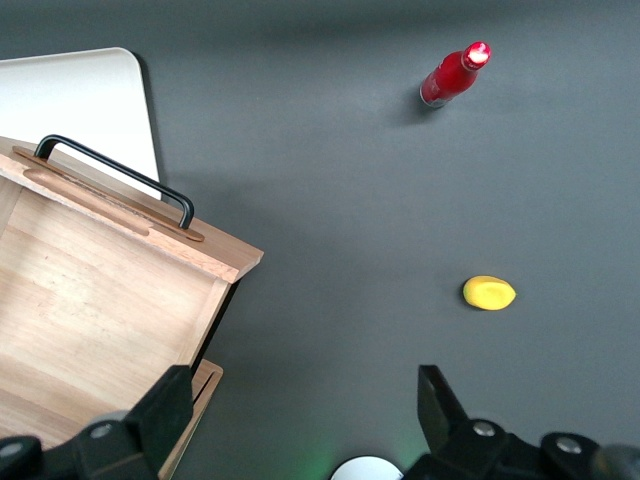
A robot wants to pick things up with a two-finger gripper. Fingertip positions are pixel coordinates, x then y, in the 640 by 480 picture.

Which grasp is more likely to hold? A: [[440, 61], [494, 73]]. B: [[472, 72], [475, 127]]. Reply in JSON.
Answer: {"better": "A", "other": "finger_hits_object"}

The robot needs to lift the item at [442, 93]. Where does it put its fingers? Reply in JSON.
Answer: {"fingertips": [[453, 45], [479, 81]]}

